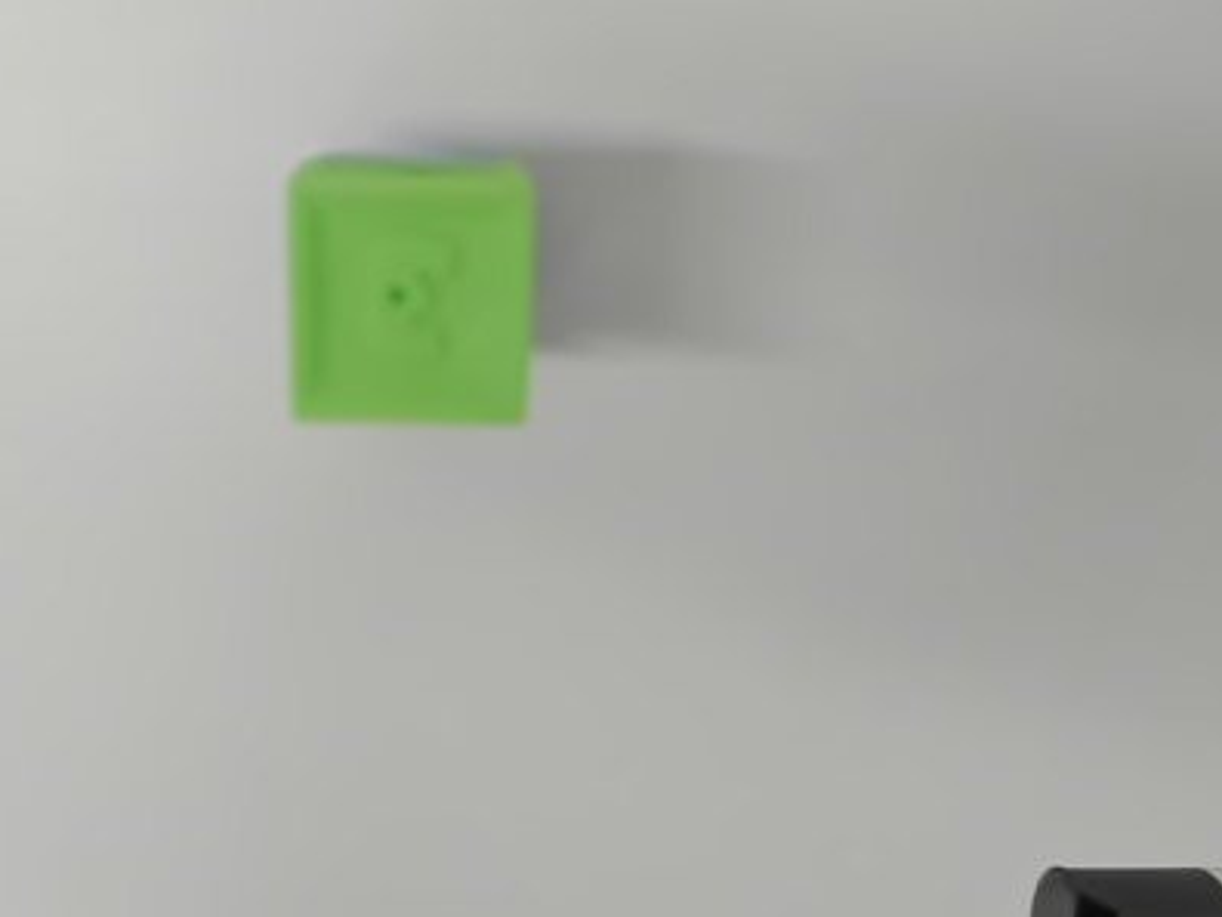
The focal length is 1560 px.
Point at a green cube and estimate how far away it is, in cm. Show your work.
Position in the image: (411, 251)
Opposite edges: (291, 290), (532, 290)
Size in the image = 532 - 291 = 241 px
True size ≈ 5.4 cm
Distance = focal length × true size / size in the image = 1560 × 5.4 / 241 = 35.0 cm
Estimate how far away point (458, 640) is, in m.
0.481
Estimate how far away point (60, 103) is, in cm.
43.6
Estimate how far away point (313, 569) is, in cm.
47.4
